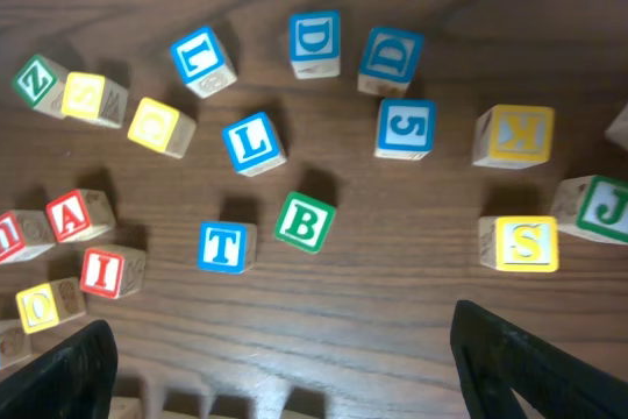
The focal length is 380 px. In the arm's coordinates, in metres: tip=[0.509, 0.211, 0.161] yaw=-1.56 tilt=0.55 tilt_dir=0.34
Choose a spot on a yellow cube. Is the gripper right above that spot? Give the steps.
Yellow cube: pixel (514, 127)
Going straight down, the gripper lands at: (321, 282)
Gap right in the picture ~ 0.109 m
Gap up in the picture ~ 0.090 m
Picture right, in the arm's axes = (cos(yaw), sin(yaw)) = (cos(-1.56), sin(-1.56)) = (0.011, -1.000)
Picture up, in the arm's axes = (-sin(yaw), cos(yaw)) = (1.000, 0.011)
Move = gap right * picture right + gap up * picture up = 0.109 * (0.011, -1.000) + 0.090 * (1.000, 0.011) = (0.091, -0.108) m
Target = tip + move = (0.509, 0.211) + (0.091, -0.108) = (0.600, 0.103) m
Length of the move = sqrt(0.091**2 + (-0.108)**2) = 0.141 m
Lined up (within 0.02 m)? 0.141 >= 0.02, so no
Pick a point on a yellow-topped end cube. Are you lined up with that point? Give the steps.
Yellow-topped end cube: pixel (36, 302)
Going straight down, the gripper lands at: (321, 282)
Gap right in the picture ~ -0.197 m
Gap up in the picture ~ -0.016 m
Picture right, in the arm's axes = (cos(yaw), sin(yaw)) = (cos(-1.56), sin(-1.56)) = (0.011, -1.000)
Picture up, in the arm's axes = (-sin(yaw), cos(yaw)) = (1.000, 0.011)
Move = gap right * picture right + gap up * picture up = -0.197 * (0.011, -1.000) + (-0.016) * (1.000, 0.011) = (-0.018, 0.197) m
Target = tip + move = (0.509, 0.211) + (-0.018, 0.197) = (0.491, 0.408) m
Length of the move = sqrt((-0.018)**2 + 0.197**2) = 0.198 m
Lined up (within 0.02 m)? 0.198 >= 0.02, so no
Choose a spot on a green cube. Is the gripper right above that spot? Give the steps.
Green cube: pixel (307, 214)
Going straight down, the gripper lands at: (321, 282)
Gap right in the picture ~ -0.006 m
Gap up in the picture ~ 0.043 m
Picture right, in the arm's axes = (cos(yaw), sin(yaw)) = (cos(-1.56), sin(-1.56)) = (0.011, -1.000)
Picture up, in the arm's axes = (-sin(yaw), cos(yaw)) = (1.000, 0.011)
Move = gap right * picture right + gap up * picture up = -0.006 * (0.011, -1.000) + 0.043 * (1.000, 0.011) = (0.043, 0.006) m
Target = tip + move = (0.509, 0.211) + (0.043, 0.006) = (0.552, 0.217) m
Length of the move = sqrt(0.043**2 + 0.006**2) = 0.043 m
Lined up (within 0.02 m)? 0.043 >= 0.02, so no
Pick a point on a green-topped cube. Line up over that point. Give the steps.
Green-topped cube: pixel (599, 207)
Going straight down, the gripper lands at: (321, 282)
Gap right in the picture ~ 0.148 m
Gap up in the picture ~ 0.045 m
Picture right, in the arm's axes = (cos(yaw), sin(yaw)) = (cos(-1.56), sin(-1.56)) = (0.011, -1.000)
Picture up, in the arm's axes = (-sin(yaw), cos(yaw)) = (1.000, 0.011)
Move = gap right * picture right + gap up * picture up = 0.148 * (0.011, -1.000) + 0.045 * (1.000, 0.011) = (0.047, -0.148) m
Target = tip + move = (0.509, 0.211) + (0.047, -0.148) = (0.556, 0.063) m
Length of the move = sqrt(0.047**2 + (-0.148)**2) = 0.155 m
Lined up to begin with (within 0.02 m)? 0.155 >= 0.02, so no
